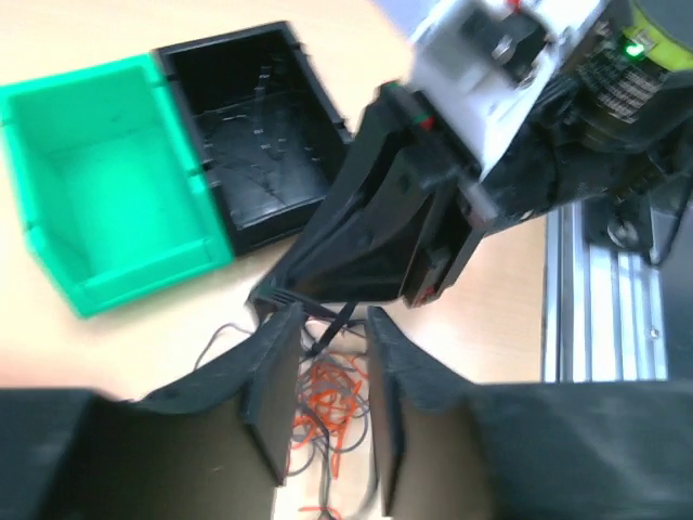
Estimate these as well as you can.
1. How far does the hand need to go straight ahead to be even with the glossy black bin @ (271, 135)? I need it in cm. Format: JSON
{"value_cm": 28.2}
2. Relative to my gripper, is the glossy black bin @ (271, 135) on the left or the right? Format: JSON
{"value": "left"}
